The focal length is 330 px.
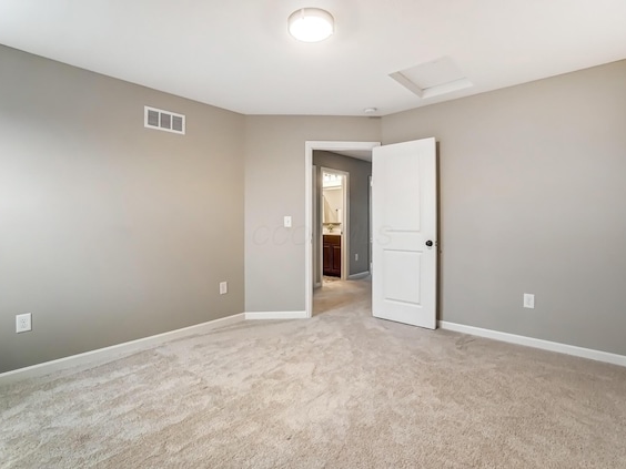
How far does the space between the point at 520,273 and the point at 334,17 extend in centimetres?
251

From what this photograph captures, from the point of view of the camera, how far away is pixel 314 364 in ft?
8.25

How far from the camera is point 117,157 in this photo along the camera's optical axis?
2.75 metres

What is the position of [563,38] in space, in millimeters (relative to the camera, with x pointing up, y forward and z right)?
(1269, 2094, 1618)

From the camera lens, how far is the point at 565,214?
8.58ft

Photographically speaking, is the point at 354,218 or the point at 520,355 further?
the point at 354,218

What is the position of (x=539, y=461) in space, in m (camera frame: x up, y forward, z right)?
(-1.02, 1.45, 1.01)

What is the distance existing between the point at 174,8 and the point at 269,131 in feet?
6.14

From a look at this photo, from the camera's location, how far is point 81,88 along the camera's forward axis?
2.57 m

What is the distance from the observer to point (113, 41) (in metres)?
2.21

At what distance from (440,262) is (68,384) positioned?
3.21 meters

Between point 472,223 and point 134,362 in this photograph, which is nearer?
point 134,362

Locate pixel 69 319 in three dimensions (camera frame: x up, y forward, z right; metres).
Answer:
(-0.64, 2.54, -1.83)

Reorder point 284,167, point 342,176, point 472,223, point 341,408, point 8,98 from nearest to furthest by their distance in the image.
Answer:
point 341,408
point 8,98
point 472,223
point 284,167
point 342,176

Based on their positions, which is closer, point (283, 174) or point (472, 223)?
point (472, 223)

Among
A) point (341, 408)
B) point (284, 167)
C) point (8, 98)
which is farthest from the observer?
point (284, 167)

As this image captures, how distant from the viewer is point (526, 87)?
2.78 meters

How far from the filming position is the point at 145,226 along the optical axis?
2940 mm

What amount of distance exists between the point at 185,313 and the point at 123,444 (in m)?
1.65

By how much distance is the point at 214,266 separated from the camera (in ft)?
11.3

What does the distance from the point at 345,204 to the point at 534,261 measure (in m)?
3.66

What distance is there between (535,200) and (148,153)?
132 inches

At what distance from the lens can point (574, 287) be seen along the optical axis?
2.59m
